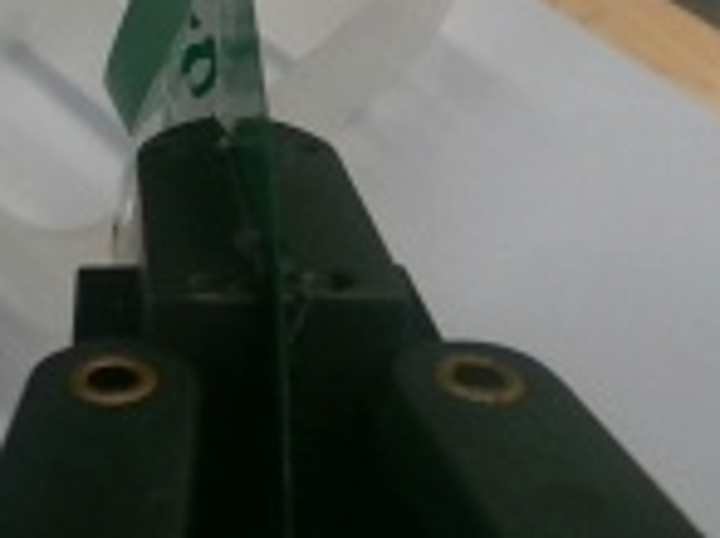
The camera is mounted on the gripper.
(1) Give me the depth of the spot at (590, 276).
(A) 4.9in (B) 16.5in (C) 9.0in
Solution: B
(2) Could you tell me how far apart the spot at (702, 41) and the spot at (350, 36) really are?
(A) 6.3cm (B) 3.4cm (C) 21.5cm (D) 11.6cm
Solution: C
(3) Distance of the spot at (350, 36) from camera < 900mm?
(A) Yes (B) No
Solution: A
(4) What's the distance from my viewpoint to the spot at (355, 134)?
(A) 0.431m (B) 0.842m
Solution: A
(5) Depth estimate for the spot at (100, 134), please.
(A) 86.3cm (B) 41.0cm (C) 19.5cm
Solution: B
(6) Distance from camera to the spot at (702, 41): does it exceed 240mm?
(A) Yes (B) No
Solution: A
